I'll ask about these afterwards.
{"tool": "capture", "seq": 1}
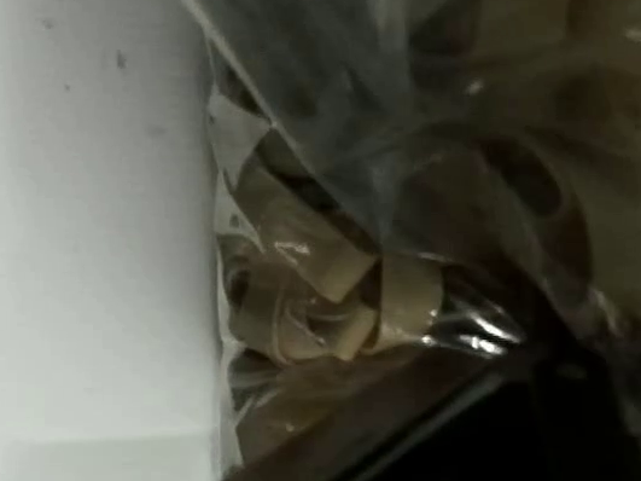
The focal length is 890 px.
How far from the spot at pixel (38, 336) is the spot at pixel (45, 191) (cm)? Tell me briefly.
Roughly 5.8 cm in a straight line.
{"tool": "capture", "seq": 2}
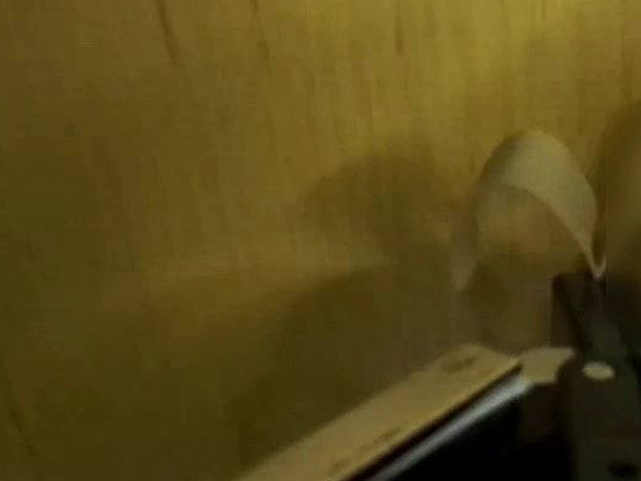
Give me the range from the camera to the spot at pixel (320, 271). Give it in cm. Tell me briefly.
The camera is 22.5 cm from the spot at pixel (320, 271).
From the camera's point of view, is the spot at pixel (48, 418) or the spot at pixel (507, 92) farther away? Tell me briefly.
The spot at pixel (48, 418) is farther.
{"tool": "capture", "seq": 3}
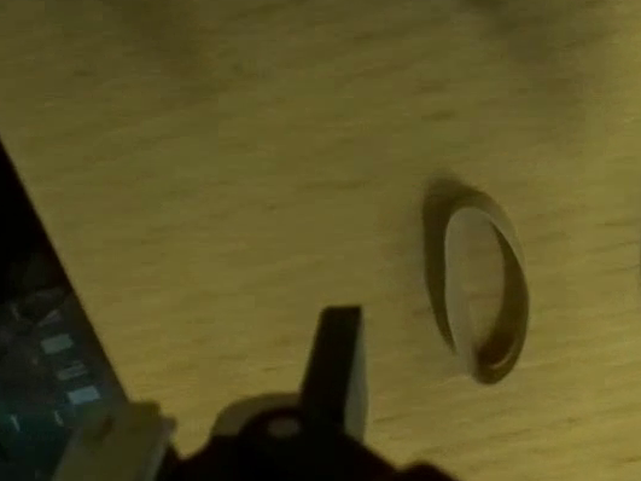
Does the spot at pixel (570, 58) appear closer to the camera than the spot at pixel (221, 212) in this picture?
yes
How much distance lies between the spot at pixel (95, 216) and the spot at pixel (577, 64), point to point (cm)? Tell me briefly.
The distance is about 14.7 cm.
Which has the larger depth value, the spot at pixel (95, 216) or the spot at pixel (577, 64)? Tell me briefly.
The spot at pixel (95, 216), it's more distant.
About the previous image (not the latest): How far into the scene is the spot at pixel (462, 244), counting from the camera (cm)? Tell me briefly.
21.7 cm, roughly.
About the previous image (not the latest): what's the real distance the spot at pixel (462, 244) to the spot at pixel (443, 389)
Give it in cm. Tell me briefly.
Approximately 10.2 cm.
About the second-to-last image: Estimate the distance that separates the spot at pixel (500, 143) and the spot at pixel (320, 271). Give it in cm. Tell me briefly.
roughly 5.6 cm
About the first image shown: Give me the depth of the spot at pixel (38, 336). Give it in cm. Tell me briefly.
Roughly 32.0 cm from the viewpoint.
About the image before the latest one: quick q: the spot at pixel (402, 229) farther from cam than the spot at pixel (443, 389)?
yes
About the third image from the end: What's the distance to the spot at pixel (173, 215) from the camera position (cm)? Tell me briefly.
Approximately 28.5 cm.
